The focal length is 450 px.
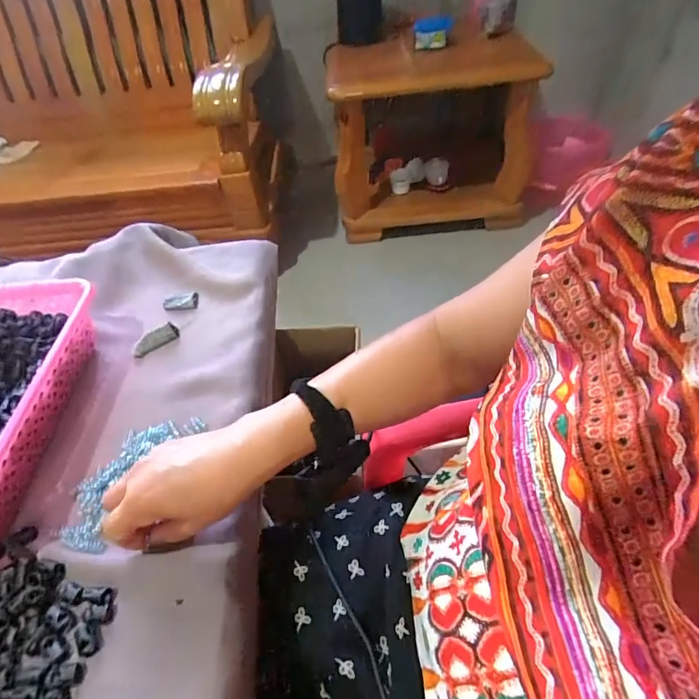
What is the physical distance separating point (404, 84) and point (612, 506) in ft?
4.320

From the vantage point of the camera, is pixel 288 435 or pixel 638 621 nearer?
pixel 638 621

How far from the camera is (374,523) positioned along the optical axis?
1.533 ft

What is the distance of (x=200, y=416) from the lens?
0.469m

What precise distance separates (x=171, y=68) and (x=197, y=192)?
1128 mm

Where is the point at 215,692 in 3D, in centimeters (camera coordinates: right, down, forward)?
(-9.4, 24.0, 31.7)

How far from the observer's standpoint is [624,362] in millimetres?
229

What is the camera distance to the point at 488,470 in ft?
0.851

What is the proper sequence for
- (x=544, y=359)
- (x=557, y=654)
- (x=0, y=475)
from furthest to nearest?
(x=0, y=475) → (x=544, y=359) → (x=557, y=654)

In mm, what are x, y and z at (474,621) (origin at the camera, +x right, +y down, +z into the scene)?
(78, 169, 282)

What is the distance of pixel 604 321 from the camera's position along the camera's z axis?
24.5cm

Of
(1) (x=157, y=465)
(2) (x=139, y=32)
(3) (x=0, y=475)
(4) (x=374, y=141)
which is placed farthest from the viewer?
(2) (x=139, y=32)

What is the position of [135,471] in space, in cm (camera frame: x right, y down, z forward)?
(-15.9, 9.0, 33.7)

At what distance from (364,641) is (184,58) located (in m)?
2.349

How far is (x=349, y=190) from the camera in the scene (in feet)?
5.572

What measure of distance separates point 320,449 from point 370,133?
1.334 meters

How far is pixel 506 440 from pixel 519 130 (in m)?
1.440

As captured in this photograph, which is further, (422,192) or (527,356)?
(422,192)

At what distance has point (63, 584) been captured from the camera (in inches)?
14.19

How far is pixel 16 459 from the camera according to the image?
1.342 feet

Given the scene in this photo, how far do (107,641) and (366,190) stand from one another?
1645 mm

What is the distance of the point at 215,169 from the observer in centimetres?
168.0

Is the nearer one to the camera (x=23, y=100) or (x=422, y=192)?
(x=422, y=192)
